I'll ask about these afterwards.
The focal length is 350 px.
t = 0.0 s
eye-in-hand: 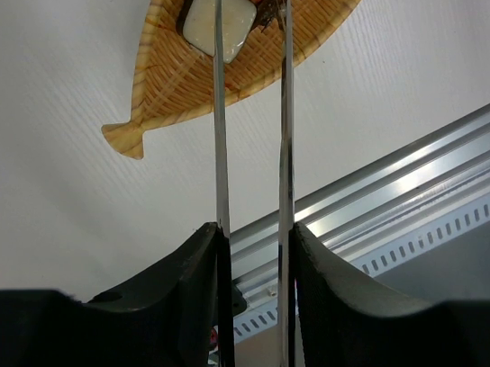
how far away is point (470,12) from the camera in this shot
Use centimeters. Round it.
Roughly 28 cm.

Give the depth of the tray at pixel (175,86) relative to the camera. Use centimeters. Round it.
Roughly 25 cm.

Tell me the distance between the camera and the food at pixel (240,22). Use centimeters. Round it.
Roughly 23 cm.

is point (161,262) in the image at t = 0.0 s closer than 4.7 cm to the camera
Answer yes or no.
No.

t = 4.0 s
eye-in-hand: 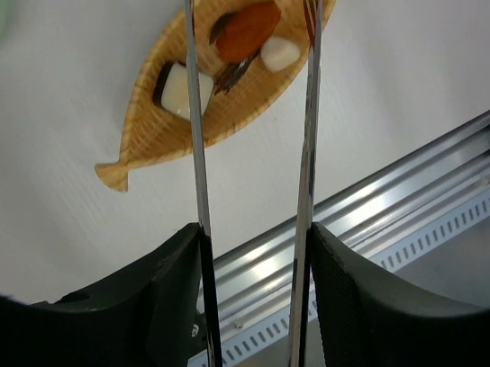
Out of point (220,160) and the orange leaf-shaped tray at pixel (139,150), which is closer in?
The orange leaf-shaped tray at pixel (139,150).

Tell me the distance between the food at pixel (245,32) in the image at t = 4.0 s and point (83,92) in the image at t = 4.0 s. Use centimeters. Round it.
Roughly 15 cm.

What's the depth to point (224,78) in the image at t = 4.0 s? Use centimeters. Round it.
Roughly 32 cm.

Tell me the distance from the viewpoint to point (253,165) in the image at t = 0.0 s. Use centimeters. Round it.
Roughly 32 cm.

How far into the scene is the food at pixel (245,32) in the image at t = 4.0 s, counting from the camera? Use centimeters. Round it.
Roughly 30 cm.

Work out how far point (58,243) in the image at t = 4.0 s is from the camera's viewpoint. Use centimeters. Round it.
Roughly 35 cm.

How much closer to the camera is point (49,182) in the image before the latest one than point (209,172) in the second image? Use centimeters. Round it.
6 cm.

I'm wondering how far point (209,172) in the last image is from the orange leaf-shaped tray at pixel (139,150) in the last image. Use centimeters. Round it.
Roughly 8 cm.

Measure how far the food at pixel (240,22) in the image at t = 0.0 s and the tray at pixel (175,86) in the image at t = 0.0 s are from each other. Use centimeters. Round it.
Roughly 6 cm.

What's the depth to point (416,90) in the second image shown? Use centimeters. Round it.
Roughly 38 cm.

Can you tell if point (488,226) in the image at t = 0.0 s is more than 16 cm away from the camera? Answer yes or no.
Yes.

